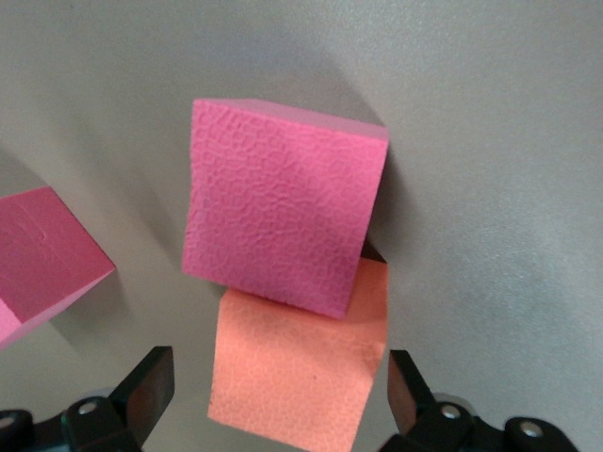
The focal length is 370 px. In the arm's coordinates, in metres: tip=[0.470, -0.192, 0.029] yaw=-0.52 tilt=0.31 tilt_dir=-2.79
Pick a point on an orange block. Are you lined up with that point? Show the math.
Orange block: at (296, 369)
Where the gripper would land: (281, 368)
Error right in the picture ~ 0.013 m
Error up in the picture ~ 0.021 m
Picture right, in the arm's axes = (cos(yaw), sin(yaw)) = (cos(-0.52), sin(-0.52)) = (0.868, -0.497)
Picture up, in the arm's axes = (-sin(yaw), cos(yaw)) = (0.497, 0.868)
Move = error right * picture right + error up * picture up = 0.013 * (0.868, -0.497) + 0.021 * (0.497, 0.868) = (0.022, 0.012) m
Target = tip + move = (0.470, -0.192) + (0.022, 0.012) = (0.492, -0.180) m
Length of the move = sqrt(0.022**2 + 0.012**2) = 0.025 m
Lined up (within 0.02 m)? 0.025 >= 0.02, so no
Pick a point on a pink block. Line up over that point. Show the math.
Pink block: at (285, 176)
Where the gripper would land: (281, 368)
Error right in the picture ~ 0.012 m
Error up in the picture ~ 0.091 m
Picture right, in the arm's axes = (cos(yaw), sin(yaw)) = (cos(-0.52), sin(-0.52)) = (0.868, -0.497)
Picture up, in the arm's axes = (-sin(yaw), cos(yaw)) = (0.497, 0.868)
Move = error right * picture right + error up * picture up = 0.012 * (0.868, -0.497) + 0.091 * (0.497, 0.868) = (0.056, 0.073) m
Target = tip + move = (0.470, -0.192) + (0.056, 0.073) = (0.526, -0.119) m
Length of the move = sqrt(0.056**2 + 0.073**2) = 0.092 m
Lined up already (within 0.02 m)? 0.092 >= 0.02, so no
